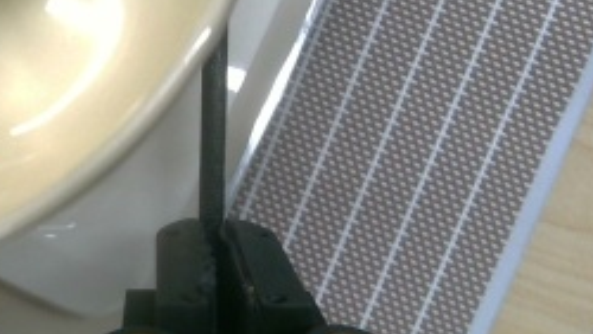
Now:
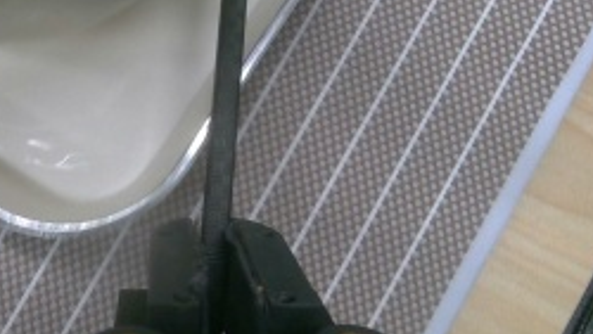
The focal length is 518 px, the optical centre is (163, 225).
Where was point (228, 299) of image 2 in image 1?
on the gripper
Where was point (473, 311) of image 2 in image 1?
out of view
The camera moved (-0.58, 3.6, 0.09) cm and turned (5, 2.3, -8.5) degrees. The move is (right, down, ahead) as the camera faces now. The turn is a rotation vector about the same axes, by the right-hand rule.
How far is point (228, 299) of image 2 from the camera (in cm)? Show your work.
In image 1: it moves with the camera, so can't triangulate
Estimated depth ~ 9.0 cm
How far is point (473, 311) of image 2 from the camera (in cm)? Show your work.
In image 1: out of view, so can't triangulate
Estimated depth ~ 14.6 cm
